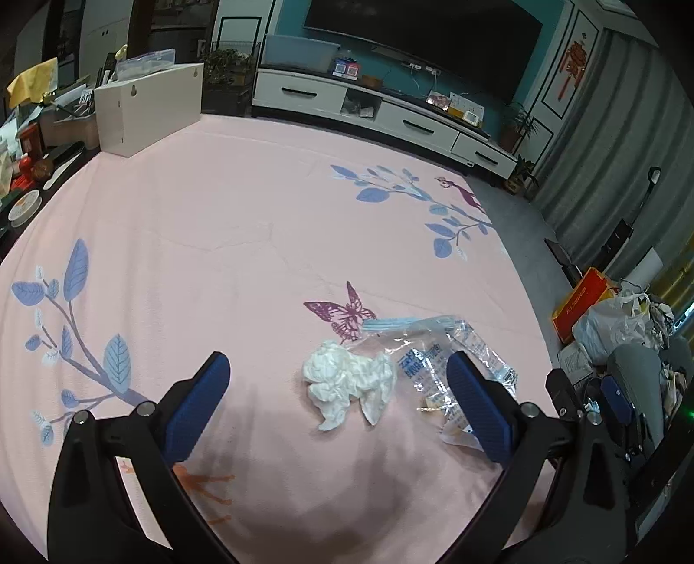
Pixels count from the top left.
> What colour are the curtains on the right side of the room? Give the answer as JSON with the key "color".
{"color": "grey"}
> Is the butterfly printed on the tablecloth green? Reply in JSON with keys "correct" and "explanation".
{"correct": false, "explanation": "The printed butterfly is purple, not green."}
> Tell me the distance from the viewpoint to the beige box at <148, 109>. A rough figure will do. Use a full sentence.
The estimated depth of the beige box at <148, 109> from the camera is 26 cm.
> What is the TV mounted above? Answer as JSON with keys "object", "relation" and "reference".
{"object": "TV", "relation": "above", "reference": "long low cabinet with drawers"}
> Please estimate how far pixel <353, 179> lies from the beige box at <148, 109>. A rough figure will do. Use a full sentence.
Measured point to point, pixel <353, 179> and the beige box at <148, 109> are 34 cm apart.
